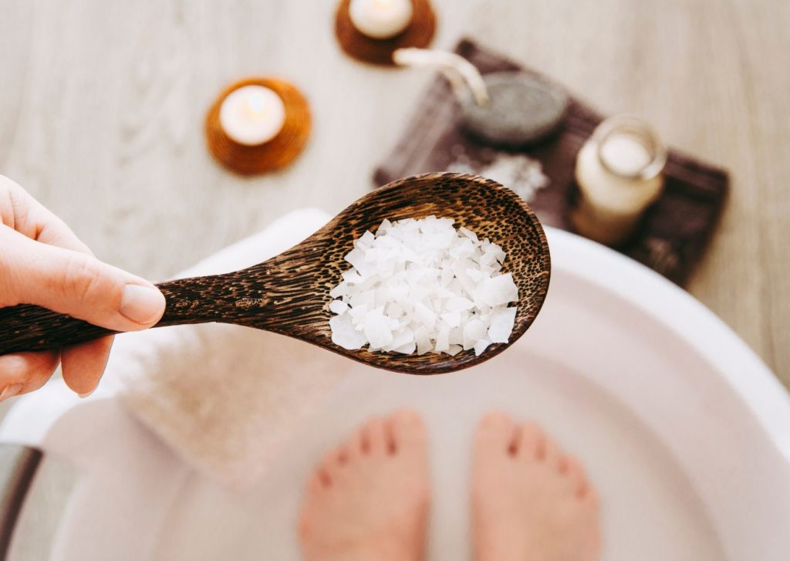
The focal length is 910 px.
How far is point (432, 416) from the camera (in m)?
0.791
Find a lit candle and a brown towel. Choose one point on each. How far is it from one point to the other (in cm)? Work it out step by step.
Lit candle: pixel (252, 114), depth ≈ 76.4 cm
Brown towel: pixel (556, 158), depth ≈ 75.4 cm
Difference in the image plane ≈ 25.6 cm
Depth difference = 76.4 - 75.4 = 1.0 cm
Straight-line distance = √(difference in the image plane² + depth difference²) = √(25.6² + 1.0²) = 25.6 cm
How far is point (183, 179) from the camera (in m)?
0.804
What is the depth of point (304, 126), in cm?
79.7
